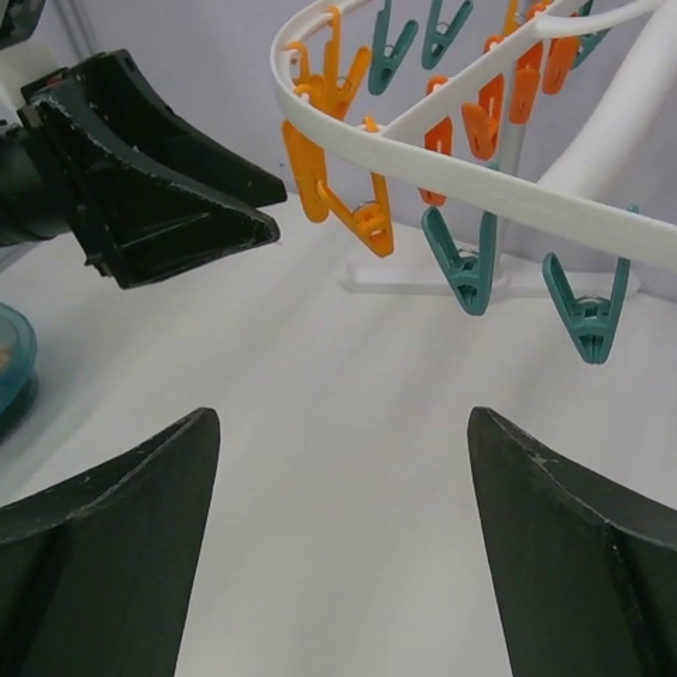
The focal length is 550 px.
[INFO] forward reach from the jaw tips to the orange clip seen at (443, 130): 19 centimeters
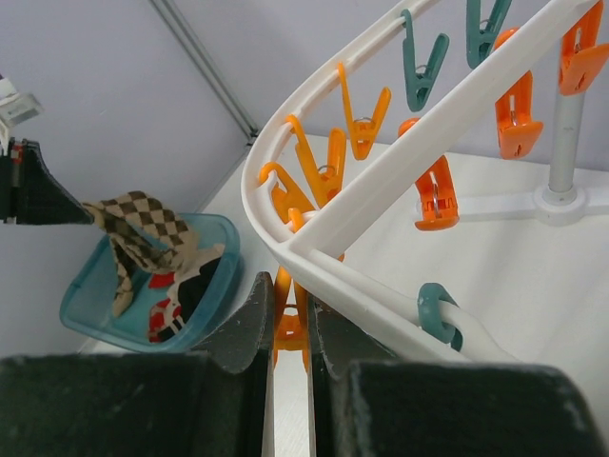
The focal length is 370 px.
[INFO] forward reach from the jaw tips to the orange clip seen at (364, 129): 13 centimeters
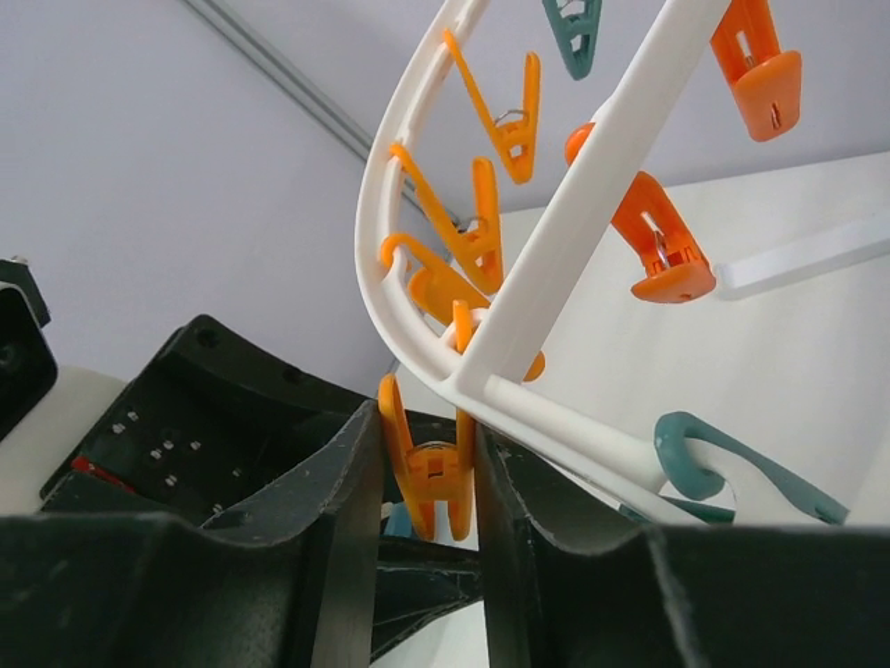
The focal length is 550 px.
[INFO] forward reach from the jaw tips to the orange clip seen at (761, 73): 8 centimeters
